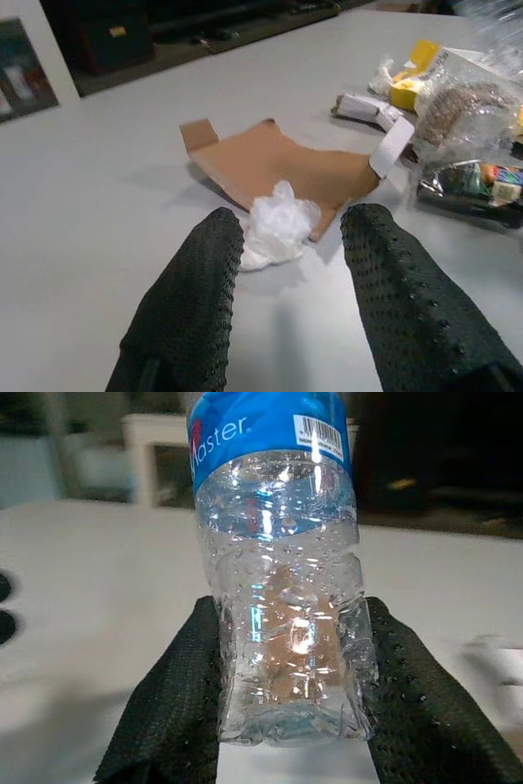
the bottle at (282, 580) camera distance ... 8.3 cm
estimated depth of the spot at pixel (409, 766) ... 6.5 cm
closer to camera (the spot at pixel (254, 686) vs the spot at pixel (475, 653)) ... The spot at pixel (254, 686)
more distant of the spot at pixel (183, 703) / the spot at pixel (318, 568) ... The spot at pixel (318, 568)
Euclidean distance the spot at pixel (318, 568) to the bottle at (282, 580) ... 1.0 cm
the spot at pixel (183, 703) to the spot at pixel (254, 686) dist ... 2.1 cm
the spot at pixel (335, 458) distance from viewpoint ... 9.1 cm
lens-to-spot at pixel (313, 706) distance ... 7.4 cm
